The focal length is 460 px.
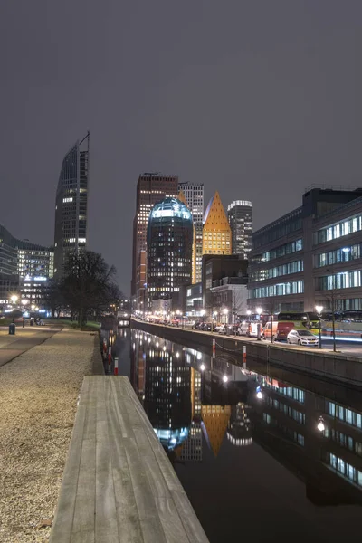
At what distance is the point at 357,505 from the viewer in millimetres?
10367

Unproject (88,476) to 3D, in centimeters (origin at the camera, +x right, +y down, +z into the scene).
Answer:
(-135, 299, 677)

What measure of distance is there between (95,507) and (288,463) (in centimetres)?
914

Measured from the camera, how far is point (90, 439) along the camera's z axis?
883 cm

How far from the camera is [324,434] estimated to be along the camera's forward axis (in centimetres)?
1673

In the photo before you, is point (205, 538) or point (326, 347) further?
point (326, 347)

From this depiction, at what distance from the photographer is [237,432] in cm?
1714

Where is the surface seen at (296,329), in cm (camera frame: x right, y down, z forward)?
(1154, 584, 4647)

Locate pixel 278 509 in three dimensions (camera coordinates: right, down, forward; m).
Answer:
(2.08, 5.09, 9.92)

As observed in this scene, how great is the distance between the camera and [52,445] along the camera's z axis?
915 centimetres

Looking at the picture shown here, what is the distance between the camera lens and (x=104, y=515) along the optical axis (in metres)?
5.40

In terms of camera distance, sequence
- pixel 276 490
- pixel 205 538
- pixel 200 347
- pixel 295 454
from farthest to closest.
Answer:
1. pixel 200 347
2. pixel 295 454
3. pixel 276 490
4. pixel 205 538

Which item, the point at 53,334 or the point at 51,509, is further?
the point at 53,334

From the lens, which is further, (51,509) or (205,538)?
(51,509)

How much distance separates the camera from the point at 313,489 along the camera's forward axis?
37.2 ft

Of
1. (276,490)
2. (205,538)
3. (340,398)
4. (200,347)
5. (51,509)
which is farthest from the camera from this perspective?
(200,347)

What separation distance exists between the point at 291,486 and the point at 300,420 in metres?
8.02

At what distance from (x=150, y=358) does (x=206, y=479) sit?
36.3 meters

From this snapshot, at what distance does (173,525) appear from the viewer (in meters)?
5.19

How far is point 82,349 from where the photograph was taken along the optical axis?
32031mm

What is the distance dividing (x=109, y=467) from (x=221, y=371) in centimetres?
2999

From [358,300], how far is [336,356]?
39.4m

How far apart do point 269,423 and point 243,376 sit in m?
14.6
